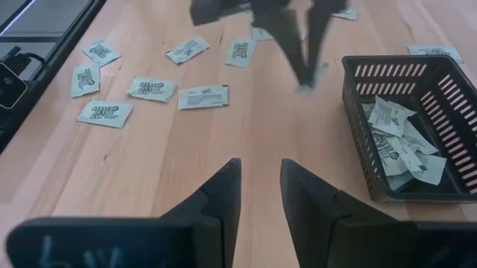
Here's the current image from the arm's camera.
Q: the basket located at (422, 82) less than 16 centimetres from the end effector fingertips
Write 1 for yes and 0 for no.
A: 0
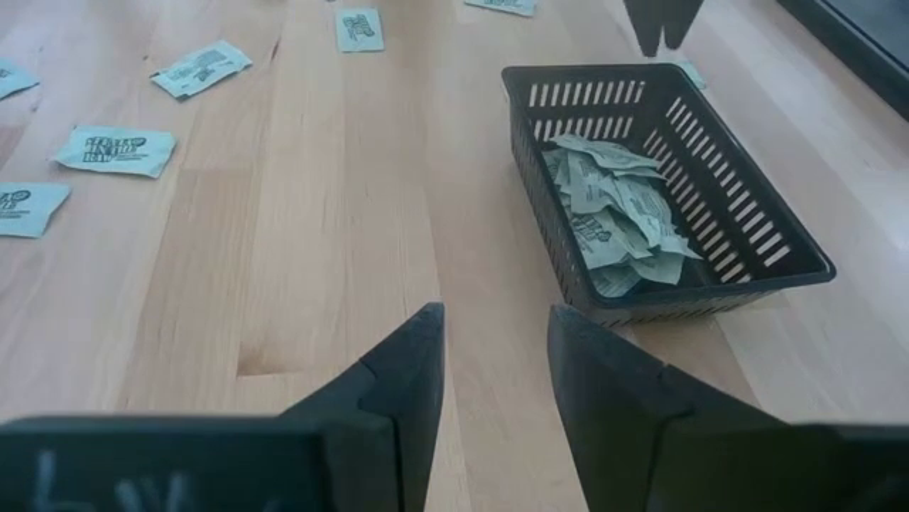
Q: the black slotted bin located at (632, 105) less than 30 centimetres from the end effector fingertips
Write 1 for yes and 0 for no.
A: 1
